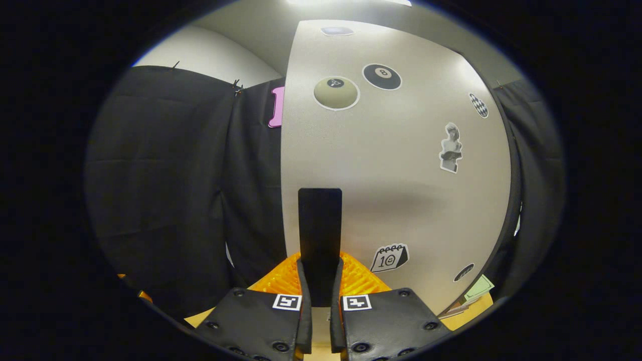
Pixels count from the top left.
> What depth would a depth sensor at the camera report for the door at (401, 175)?
(a) 0.146 metres (b) 0.071 metres
(a) 0.146 metres
> What distance is the handle at (320, 230) from the camera at?
(a) 0.247 metres (b) 0.054 metres (c) 0.530 metres (d) 0.116 metres
(d) 0.116 metres
> Quick sanity check: the point at (285, 298) more than 0.1 metres out from the camera?
(a) No (b) Yes
(a) No
> As seen in the photo, which lies farther from the camera: the point at (348, 140) or the point at (246, 208)?
(a) the point at (348, 140) (b) the point at (246, 208)
(b) the point at (246, 208)
